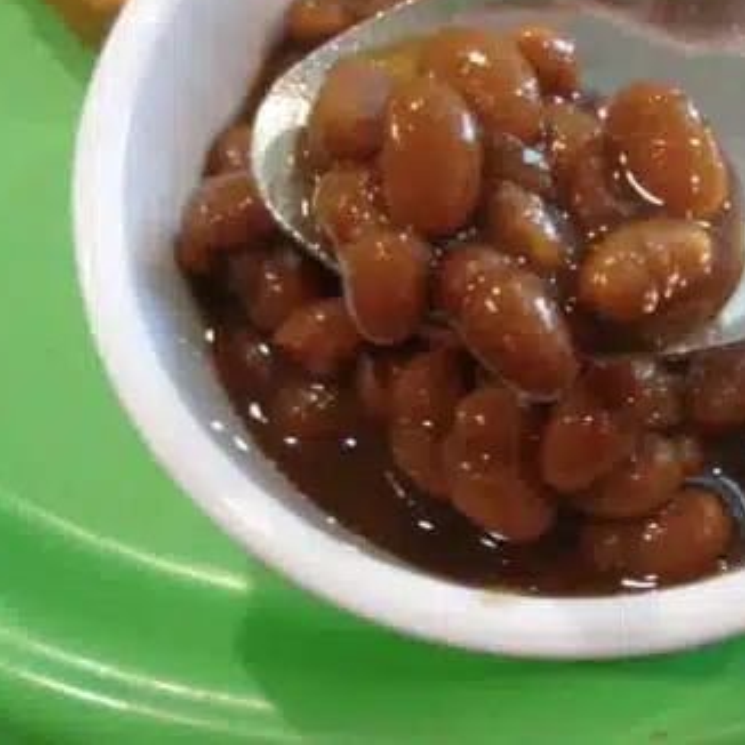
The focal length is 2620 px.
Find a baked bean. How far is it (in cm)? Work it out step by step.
Pixel: (430, 158)
Edges: (426, 76), (435, 236)
Size in the image = √((435 − 426)² + (236 − 76)²) = 160 px
Real size ≈ 1.3 cm
Distance from the camera = focal length × real size ÷ size in the image = 2620 × 1.3 ÷ 160 = 21.3 cm
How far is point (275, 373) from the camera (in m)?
0.233
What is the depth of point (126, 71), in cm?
23.8
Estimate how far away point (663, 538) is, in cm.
22.2
